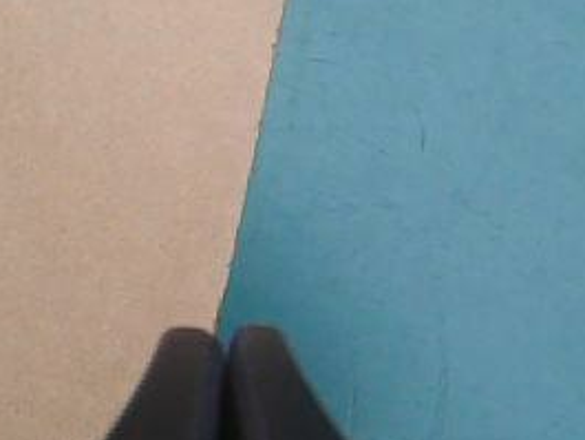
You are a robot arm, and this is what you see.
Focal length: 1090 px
Input: How far apart are the spot at pixel x=477, y=304 and the spot at pixel x=186, y=228 in real space, point to point?
A) 40 mm
B) 79 mm
Output: B
Input: How far does the spot at pixel x=38, y=388 lie from the point of view of this shot?
A) 283 mm
B) 133 mm
Output: A
Input: Depth estimate for the spot at pixel x=524, y=315, please.
A) 1834 mm
B) 296 mm
C) 543 mm
D) 998 mm
Output: B
Input: Estimate the camera's range to the spot at pixel x=449, y=49.
A) 297 mm
B) 1626 mm
C) 923 mm
D) 523 mm
Output: A
Input: What's the camera depth reading for the spot at pixel x=186, y=228?
A) 137 mm
B) 610 mm
C) 1290 mm
D) 289 mm
Output: D
